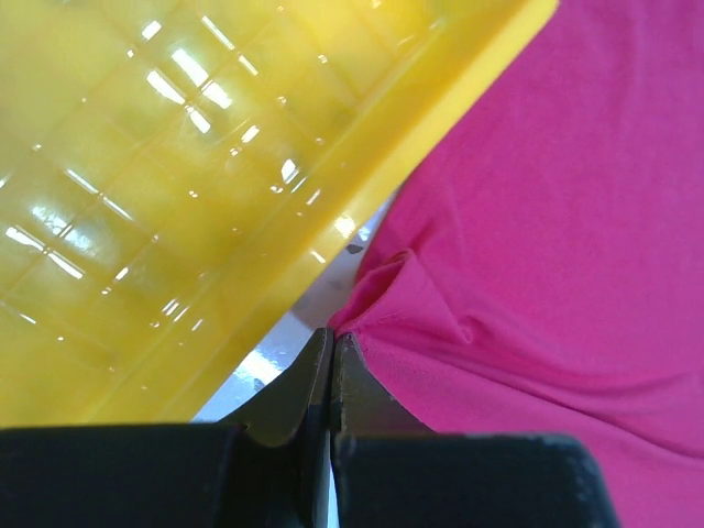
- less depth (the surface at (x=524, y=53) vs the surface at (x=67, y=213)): surface at (x=67, y=213)
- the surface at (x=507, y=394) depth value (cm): 26.8
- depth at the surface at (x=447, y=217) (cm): 23.0
